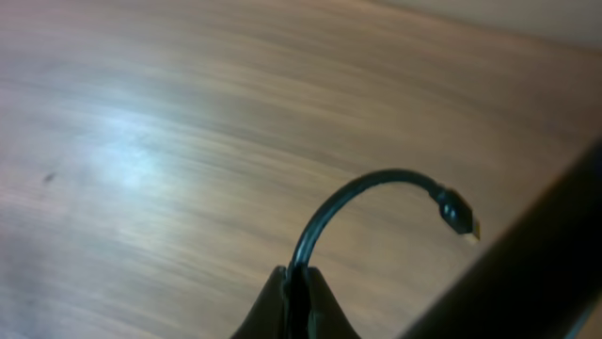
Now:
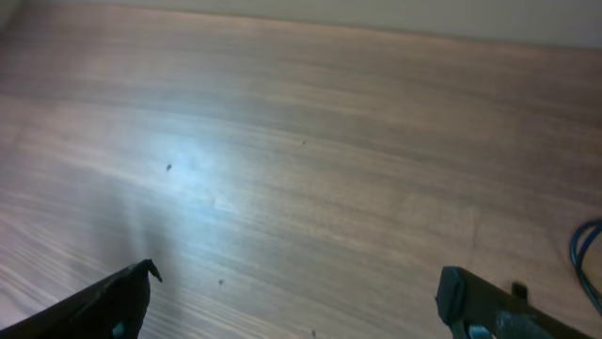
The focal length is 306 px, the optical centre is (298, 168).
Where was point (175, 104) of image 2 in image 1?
[74, 66]
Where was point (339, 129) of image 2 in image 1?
[312, 135]
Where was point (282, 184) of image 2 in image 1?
[227, 207]
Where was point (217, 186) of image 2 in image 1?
[133, 202]
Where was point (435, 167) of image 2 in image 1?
[433, 204]
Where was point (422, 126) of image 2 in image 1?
[424, 145]
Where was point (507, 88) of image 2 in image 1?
[533, 105]
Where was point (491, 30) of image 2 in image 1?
[528, 22]
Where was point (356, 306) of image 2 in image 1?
out of view
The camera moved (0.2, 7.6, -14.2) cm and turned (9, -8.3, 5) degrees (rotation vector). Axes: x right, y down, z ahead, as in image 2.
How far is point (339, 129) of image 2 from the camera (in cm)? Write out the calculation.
In image 1: (312, 135)
Lens distortion: small
With the camera's turn undone = (312, 135) rotated by (-9, 8.3, -5) degrees = (356, 180)
Disparity in y = 180 − 129 = 51 px
Pixels from centre = 180 − 168 = 12 px
Depth = (focal length × move down − pixels from centre × move ahead) / disparity = (306 × 7.6 − 12 × (-14.2)) / 51 = (2325.6 − (-170.4)) / 51 = 2496 / 51 = 48.9 cm
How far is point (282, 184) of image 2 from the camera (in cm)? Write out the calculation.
In image 1: (227, 207)
Lens distortion: small
With the camera's turn undone = (227, 207) rotated by (-9, 8.3, -5) degrees = (277, 260)
Disparity in y = 260 − 184 = 76 px
Pixels from centre = 260 − 168 = 92 px
Depth = (focal length × move down − pixels from centre × move ahead) / disparity = (306 × 7.6 − 92 × (-14.2)) / 76 = (2325.6 − (-1306.4)) / 76 = 3632 / 76 = 47.8 cm
